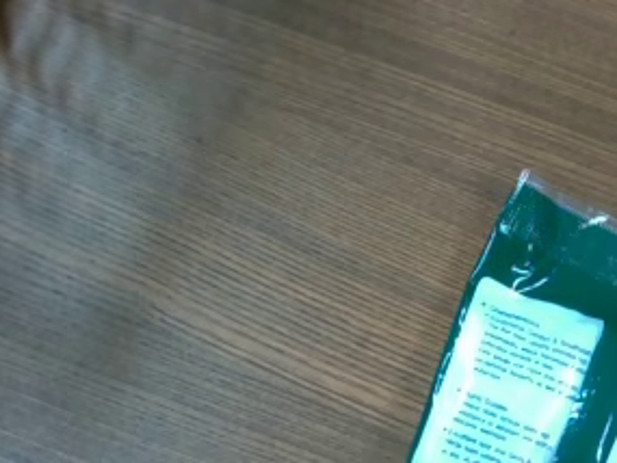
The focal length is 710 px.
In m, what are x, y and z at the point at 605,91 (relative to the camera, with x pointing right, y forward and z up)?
(0.131, 0.297, 0.062)

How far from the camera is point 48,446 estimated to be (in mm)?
278

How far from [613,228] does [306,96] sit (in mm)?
140

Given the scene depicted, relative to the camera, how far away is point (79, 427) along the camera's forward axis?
0.914 feet

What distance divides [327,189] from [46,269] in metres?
0.115

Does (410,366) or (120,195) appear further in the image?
(120,195)

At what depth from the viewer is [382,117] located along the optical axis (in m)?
0.300

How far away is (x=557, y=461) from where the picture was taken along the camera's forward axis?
9.77 inches

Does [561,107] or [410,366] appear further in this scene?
[561,107]

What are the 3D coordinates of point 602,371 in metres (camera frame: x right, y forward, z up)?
(0.113, 0.254, -0.054)

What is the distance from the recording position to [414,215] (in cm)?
29.0

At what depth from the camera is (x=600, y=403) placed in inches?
9.90

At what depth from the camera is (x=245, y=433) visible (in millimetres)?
274

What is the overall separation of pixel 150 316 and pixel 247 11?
0.136 meters

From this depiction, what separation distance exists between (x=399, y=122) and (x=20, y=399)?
0.185 metres

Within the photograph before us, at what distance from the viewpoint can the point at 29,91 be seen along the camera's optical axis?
31.1 centimetres

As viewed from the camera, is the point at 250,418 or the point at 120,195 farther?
the point at 120,195

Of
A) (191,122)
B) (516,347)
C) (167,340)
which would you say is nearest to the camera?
(516,347)

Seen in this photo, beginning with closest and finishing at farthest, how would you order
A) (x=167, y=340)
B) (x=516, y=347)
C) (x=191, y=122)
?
(x=516, y=347) < (x=167, y=340) < (x=191, y=122)

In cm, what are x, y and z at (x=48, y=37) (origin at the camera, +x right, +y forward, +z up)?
(-10.7, 31.6, 8.1)

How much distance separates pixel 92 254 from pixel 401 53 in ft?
0.501

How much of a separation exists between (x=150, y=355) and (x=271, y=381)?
0.157ft

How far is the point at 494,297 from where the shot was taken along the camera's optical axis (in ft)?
0.871
